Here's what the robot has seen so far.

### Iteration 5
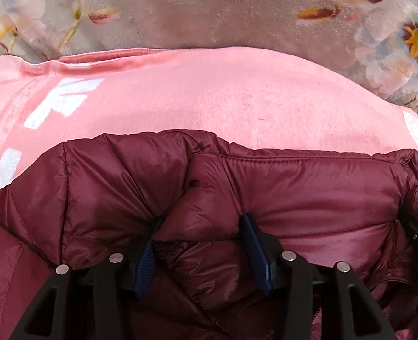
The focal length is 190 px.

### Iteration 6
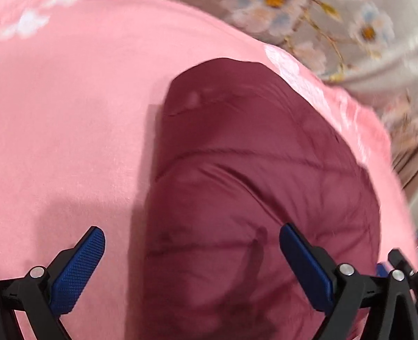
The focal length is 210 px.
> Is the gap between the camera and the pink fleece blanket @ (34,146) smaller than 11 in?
Yes
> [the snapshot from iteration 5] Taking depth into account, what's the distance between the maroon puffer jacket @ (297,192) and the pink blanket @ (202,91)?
It comes to 4.3 in.
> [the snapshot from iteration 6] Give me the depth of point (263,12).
16.6 in or so.
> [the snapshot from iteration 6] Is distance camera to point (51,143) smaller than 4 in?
No
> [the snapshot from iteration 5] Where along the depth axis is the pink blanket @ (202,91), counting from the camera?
That's 6.1 in.
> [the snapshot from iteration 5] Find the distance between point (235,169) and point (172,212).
The distance is about 1.6 in.
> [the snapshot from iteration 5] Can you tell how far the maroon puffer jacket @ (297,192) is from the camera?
The camera is 4.1 in from the maroon puffer jacket @ (297,192).
